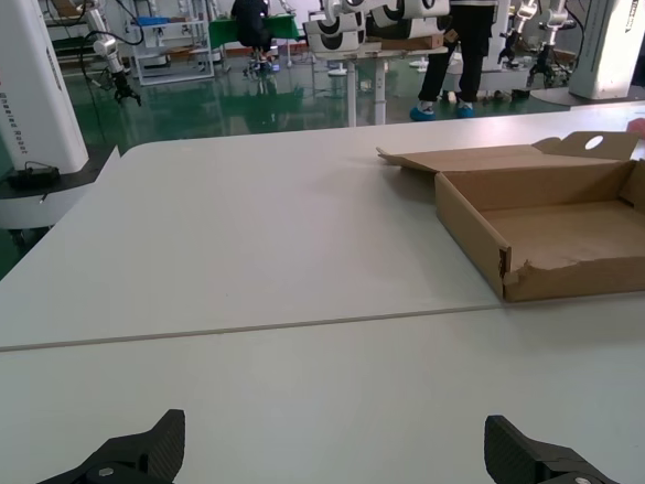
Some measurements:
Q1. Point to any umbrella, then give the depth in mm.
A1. no umbrella in view

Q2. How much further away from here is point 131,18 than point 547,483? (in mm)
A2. 4470

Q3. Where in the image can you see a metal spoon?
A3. no metal spoon visible

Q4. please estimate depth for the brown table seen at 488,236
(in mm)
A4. not in frame

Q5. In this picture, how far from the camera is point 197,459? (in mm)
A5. 269

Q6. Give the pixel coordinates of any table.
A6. 236,229

